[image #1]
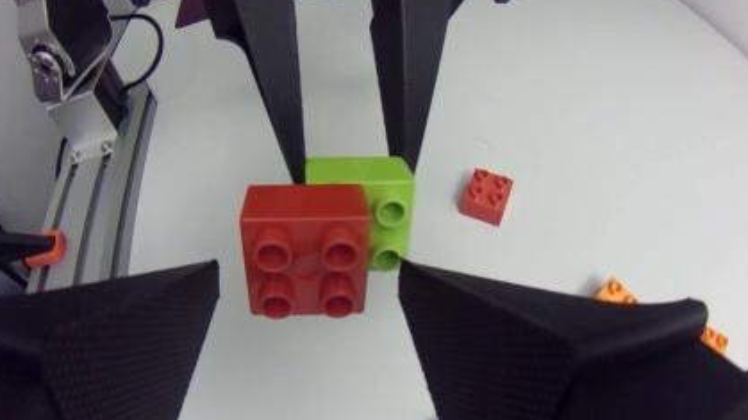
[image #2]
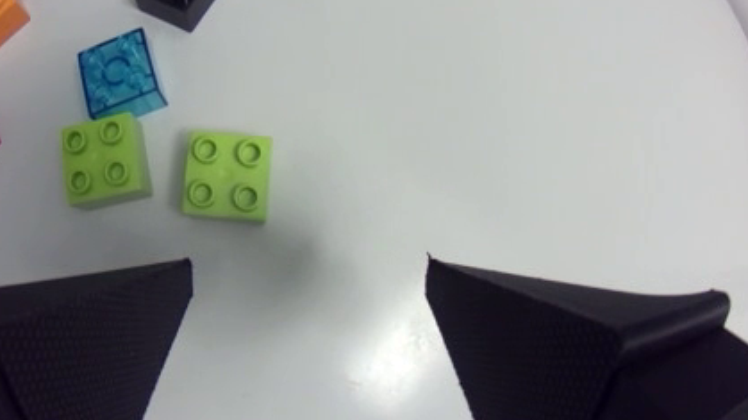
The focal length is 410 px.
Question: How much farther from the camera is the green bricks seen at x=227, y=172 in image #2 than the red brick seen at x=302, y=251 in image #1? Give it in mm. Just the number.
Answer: 46

